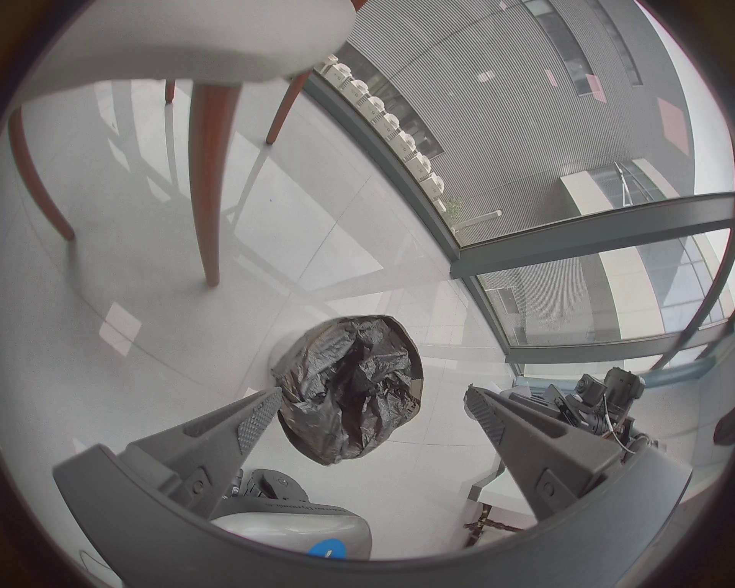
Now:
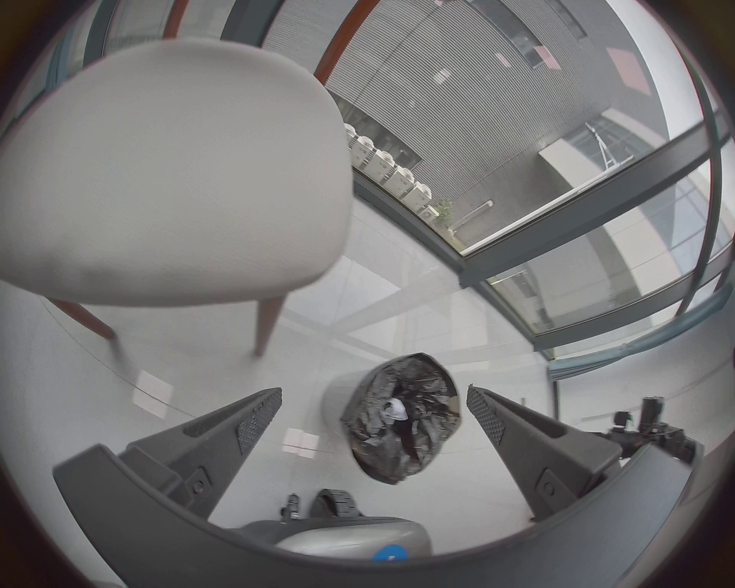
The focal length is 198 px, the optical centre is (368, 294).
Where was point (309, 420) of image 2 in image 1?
[251, 374]
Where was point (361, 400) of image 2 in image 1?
[300, 352]
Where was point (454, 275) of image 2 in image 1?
[447, 263]
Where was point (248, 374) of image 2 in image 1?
[195, 307]
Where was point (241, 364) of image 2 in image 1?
[190, 293]
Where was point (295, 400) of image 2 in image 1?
[241, 348]
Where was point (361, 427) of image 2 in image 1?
[294, 385]
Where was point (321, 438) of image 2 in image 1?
hidden
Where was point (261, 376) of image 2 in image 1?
[208, 312]
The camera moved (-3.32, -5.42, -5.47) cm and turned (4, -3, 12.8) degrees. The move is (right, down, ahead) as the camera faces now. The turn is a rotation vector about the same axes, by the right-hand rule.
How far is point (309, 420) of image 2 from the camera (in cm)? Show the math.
Same point in image 1: (251, 374)
Lens distortion: too large to triangulate
Depth by eye ≈ 36.4 cm
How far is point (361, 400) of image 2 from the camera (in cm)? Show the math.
Same point in image 1: (300, 352)
Lens distortion: too large to triangulate
Depth by eye ≈ 26.0 cm
